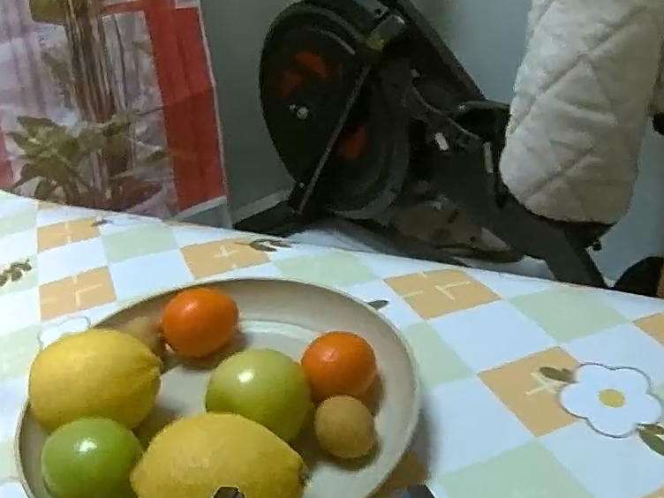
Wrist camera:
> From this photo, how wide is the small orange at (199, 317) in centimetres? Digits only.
4.2
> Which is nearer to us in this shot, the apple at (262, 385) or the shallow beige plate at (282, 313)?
apple
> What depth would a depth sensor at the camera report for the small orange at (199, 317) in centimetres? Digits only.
34.7
